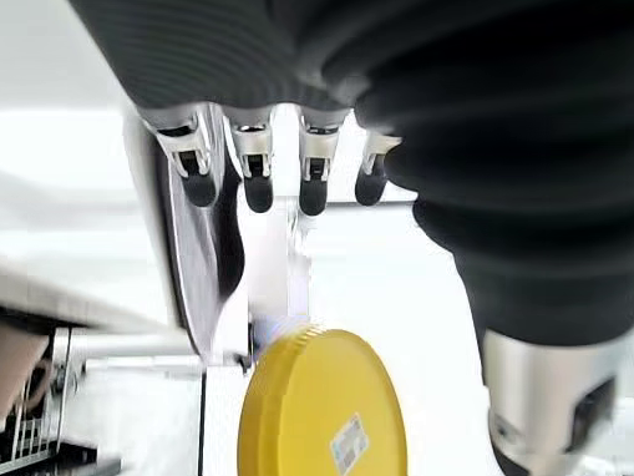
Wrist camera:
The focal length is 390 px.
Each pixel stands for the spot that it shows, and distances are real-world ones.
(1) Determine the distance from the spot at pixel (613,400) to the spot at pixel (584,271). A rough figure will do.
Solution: 4 centimeters
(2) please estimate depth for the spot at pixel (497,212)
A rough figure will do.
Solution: 6 centimeters
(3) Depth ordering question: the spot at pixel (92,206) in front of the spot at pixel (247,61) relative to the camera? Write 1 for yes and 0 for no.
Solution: 0
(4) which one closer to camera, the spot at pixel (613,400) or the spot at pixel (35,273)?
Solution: The spot at pixel (613,400)
